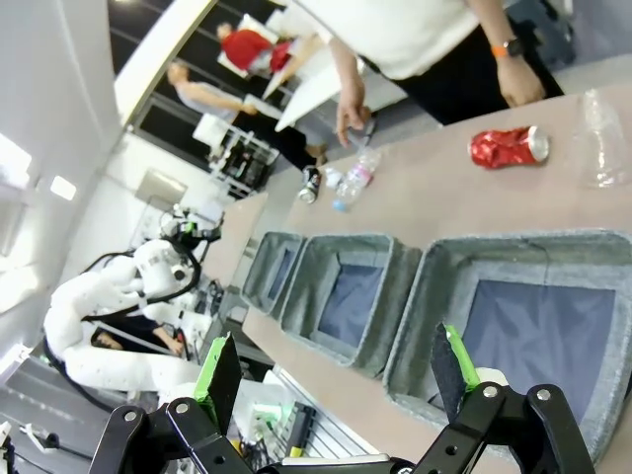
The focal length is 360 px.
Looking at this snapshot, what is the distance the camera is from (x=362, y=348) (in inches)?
20.15

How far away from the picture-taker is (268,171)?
18.920ft

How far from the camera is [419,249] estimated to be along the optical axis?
57.7 cm

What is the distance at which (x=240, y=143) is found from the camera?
568.9cm

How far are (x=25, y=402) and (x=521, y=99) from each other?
490.7 cm

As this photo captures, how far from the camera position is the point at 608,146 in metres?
0.342

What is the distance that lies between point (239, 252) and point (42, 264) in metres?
3.937

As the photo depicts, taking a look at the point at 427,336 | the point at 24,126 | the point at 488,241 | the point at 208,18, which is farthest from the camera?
the point at 208,18

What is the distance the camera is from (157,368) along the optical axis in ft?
2.806

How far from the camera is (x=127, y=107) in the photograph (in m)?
5.686

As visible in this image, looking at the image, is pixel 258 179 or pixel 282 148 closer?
pixel 282 148

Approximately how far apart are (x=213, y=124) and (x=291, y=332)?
5.652 metres

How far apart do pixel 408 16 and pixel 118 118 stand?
5.865 meters

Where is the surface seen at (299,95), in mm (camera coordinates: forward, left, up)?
(2622, 104, 1159)

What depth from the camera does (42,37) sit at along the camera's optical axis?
66.15 inches

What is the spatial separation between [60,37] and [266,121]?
7.023ft

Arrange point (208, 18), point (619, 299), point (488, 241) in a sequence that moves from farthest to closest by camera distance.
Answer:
point (208, 18), point (488, 241), point (619, 299)

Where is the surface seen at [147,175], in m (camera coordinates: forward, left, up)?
(6.104, 3.055, 1.297)

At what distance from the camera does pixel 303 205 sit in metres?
1.161

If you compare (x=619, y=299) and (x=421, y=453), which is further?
(x=421, y=453)

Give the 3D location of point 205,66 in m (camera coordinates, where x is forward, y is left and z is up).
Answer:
(5.926, 1.988, 3.316)

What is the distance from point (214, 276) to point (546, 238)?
2202mm
